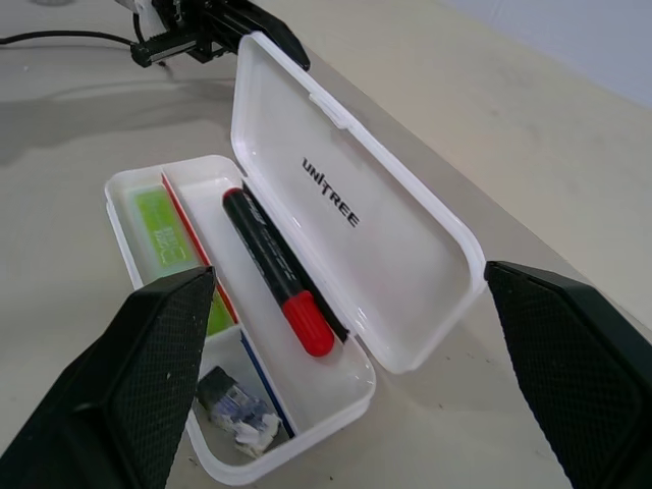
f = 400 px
Q: The surface at (242, 261) or the surface at (294, 367): which one is farther away from the camera?
A: the surface at (242, 261)
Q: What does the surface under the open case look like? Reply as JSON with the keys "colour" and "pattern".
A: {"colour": "light grey", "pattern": "plain"}
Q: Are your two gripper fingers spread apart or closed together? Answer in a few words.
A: Spread apart
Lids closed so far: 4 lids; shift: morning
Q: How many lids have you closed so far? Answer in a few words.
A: 4 lids
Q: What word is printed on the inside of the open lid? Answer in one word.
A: UNITREE
Q: The surface at (193, 44) is it farther from camera than the red marker seen at (275, 267)?
A: yes
